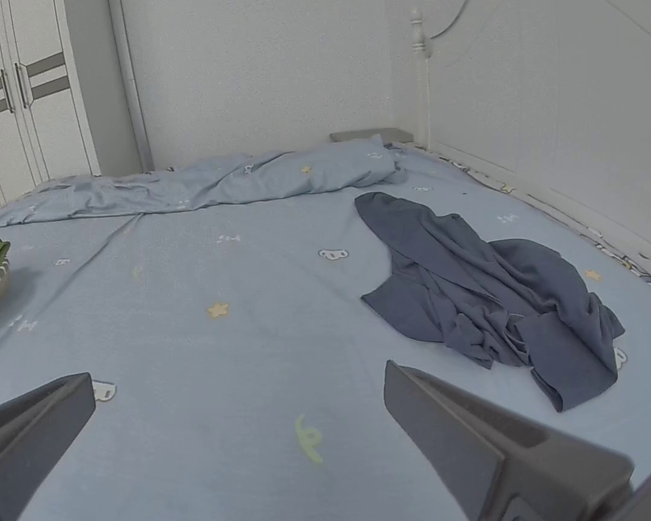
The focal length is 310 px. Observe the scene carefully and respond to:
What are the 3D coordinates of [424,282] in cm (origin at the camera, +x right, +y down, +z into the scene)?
(14.8, 3.4, 48.4)

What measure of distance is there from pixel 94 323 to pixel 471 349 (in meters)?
0.51

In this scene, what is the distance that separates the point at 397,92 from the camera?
1.67m

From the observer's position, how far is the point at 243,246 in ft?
2.02

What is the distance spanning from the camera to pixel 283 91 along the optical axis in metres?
1.64

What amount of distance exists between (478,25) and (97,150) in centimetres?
162.9

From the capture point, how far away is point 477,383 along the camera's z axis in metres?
0.33

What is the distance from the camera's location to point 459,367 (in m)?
0.35

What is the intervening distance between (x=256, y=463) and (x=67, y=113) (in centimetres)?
163.0

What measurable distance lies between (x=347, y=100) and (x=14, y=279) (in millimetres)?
1791

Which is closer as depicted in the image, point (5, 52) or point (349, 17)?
point (5, 52)

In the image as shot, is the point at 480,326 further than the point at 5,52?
No

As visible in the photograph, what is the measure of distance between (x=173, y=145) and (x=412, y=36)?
1.44m

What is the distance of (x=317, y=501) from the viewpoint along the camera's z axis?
230 mm

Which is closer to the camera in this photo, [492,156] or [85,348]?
[85,348]

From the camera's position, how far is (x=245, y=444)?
27.0 centimetres

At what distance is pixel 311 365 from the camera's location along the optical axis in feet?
1.18

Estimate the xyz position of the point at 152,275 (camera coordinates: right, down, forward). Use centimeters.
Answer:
(-31.0, 3.4, 51.6)

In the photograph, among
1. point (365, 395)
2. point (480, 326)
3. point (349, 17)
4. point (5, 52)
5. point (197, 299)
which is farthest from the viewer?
point (349, 17)

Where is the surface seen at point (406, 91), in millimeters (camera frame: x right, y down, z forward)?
(463, -853, 1536)

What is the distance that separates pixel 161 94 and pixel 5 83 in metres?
0.90

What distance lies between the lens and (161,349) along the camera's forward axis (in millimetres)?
365

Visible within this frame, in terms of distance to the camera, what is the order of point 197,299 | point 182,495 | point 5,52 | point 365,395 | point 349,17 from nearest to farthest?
point 182,495 → point 365,395 → point 197,299 → point 5,52 → point 349,17
